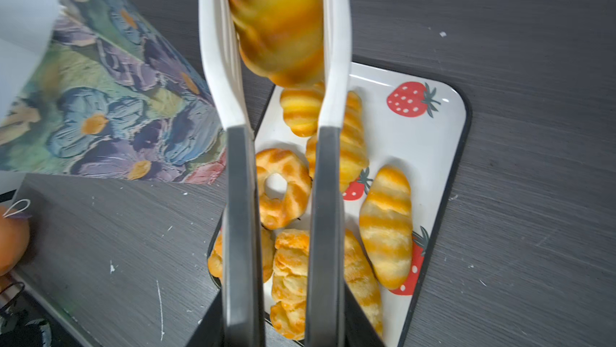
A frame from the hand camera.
<question>What does the croissant near [386, 226] measure across? Round it.</question>
<answer>About 0.06 metres.</answer>
<question>Find the depth of the tray near [417, 140]. Round it.</question>
<answer>About 0.32 metres.</answer>
<question>What is the direct line distance between the croissant near [386, 226] and the tray near [417, 140]? Round it.</question>
<answer>About 0.12 metres.</answer>
